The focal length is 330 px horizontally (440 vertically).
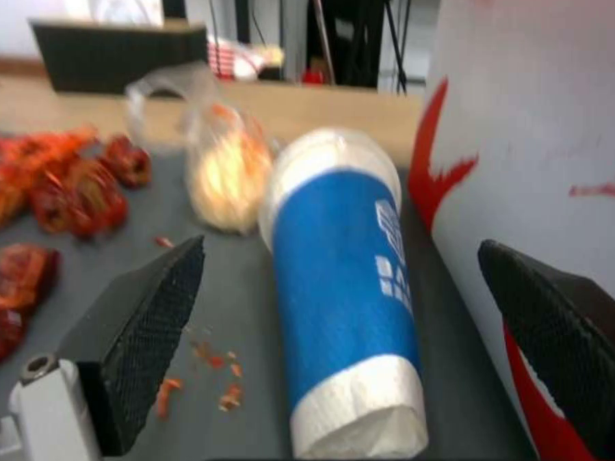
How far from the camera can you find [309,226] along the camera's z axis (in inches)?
6.75

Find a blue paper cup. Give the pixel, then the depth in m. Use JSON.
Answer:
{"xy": [346, 286], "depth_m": 0.149}

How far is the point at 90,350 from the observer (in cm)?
7.2

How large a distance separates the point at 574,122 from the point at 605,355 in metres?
0.08

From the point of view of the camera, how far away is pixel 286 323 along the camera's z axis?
0.16 m

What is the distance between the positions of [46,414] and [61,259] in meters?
0.24

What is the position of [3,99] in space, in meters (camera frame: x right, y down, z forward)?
(-0.463, -0.150, 0.515)

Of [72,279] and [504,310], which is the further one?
[72,279]

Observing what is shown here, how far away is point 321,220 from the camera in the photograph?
6.64 inches

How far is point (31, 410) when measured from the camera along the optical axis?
0.06 m

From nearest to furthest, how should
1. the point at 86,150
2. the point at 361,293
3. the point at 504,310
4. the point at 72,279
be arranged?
1. the point at 504,310
2. the point at 361,293
3. the point at 72,279
4. the point at 86,150

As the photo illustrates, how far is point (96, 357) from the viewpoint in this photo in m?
0.07

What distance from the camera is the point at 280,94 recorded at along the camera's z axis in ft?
1.80

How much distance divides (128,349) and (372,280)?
0.10 metres

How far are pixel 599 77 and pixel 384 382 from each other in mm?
109

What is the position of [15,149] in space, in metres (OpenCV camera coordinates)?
(-0.257, -0.054, 0.297)

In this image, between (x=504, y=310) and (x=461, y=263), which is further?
(x=461, y=263)

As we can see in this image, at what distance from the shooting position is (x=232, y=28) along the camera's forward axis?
119.4cm
